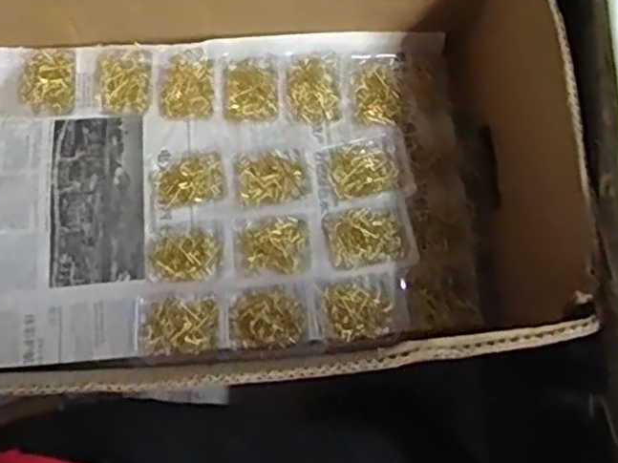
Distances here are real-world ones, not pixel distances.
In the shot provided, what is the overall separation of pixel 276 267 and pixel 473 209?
0.686 feet

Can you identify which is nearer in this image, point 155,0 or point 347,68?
point 155,0

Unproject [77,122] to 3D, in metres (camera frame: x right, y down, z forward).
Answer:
(-0.241, -0.113, 0.644)

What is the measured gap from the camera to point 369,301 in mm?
639

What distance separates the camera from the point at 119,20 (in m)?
0.62

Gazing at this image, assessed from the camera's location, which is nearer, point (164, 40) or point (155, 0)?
point (155, 0)

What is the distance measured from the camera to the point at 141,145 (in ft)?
2.12

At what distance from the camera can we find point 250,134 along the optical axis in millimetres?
664

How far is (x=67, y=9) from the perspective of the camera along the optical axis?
1.936ft

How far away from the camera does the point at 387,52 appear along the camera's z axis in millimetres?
682

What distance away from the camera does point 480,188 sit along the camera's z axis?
2.233 feet

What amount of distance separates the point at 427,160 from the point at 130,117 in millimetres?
309

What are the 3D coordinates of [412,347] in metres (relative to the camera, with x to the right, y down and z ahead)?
(0.062, 0.070, 0.415)

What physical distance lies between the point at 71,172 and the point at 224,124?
16.2 centimetres

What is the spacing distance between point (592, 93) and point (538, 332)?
170 millimetres

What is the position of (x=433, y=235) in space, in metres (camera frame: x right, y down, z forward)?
(0.119, 0.001, 0.649)

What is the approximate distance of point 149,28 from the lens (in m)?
0.65

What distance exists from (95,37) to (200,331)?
32.0cm

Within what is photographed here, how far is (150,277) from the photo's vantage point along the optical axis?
24.58 inches

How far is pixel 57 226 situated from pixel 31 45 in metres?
0.19
